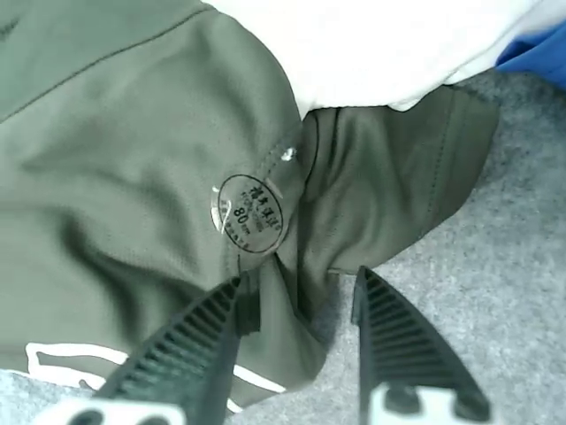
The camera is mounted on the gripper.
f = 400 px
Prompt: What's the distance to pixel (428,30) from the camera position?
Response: 6.1 inches

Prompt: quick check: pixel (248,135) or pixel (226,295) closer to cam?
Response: Pixel (226,295)

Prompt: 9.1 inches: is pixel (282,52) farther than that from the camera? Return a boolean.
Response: False

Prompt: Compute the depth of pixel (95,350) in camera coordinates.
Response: 5.4 inches

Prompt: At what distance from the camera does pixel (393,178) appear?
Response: 6.6 inches

